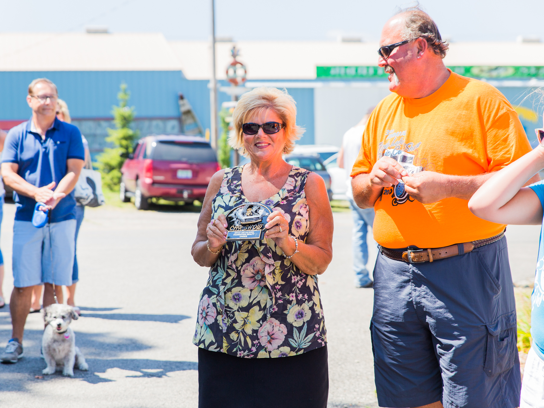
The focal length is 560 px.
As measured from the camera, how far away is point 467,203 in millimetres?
2387

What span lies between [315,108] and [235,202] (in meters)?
28.8

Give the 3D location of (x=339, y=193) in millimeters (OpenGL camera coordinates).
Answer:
(1938, 311, -16194)

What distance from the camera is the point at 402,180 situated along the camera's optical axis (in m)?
2.43

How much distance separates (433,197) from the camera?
2.32 m

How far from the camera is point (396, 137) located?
8.46 ft

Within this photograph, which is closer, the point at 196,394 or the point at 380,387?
the point at 380,387

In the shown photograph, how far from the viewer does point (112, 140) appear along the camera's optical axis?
24.4 metres

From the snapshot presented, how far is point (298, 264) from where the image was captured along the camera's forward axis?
2.54 m

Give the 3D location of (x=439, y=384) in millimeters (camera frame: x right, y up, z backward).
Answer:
(761, -819, -2549)

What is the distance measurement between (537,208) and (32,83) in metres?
4.03

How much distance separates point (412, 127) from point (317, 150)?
741 inches

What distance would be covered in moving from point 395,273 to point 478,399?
2.04 ft

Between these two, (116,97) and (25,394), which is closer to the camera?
(25,394)

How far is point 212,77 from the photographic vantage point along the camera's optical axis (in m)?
20.3

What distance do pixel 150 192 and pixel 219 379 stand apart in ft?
39.8

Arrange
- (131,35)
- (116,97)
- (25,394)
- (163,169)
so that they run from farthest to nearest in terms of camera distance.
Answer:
(131,35), (116,97), (163,169), (25,394)

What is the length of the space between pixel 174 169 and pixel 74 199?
31.5 feet

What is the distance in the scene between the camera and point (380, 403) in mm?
2645

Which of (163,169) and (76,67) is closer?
(163,169)

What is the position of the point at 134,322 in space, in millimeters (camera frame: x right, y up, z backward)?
(-1341, -1161, -5445)

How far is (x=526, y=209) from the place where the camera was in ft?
7.15

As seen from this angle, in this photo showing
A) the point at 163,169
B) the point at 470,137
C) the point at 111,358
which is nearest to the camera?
the point at 470,137
